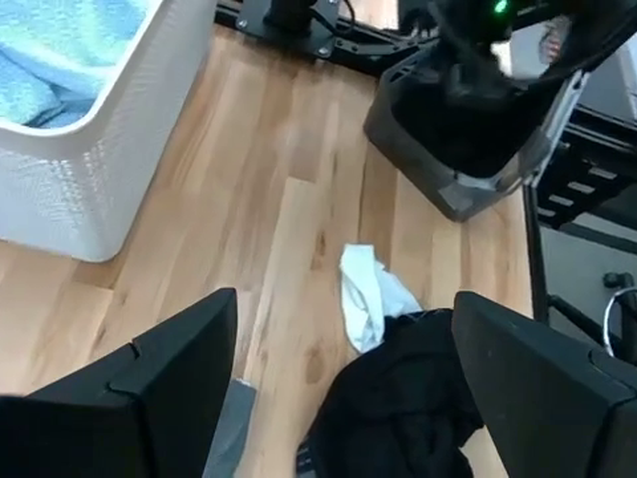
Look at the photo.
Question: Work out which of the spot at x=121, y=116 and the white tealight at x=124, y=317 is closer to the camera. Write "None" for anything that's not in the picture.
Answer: None

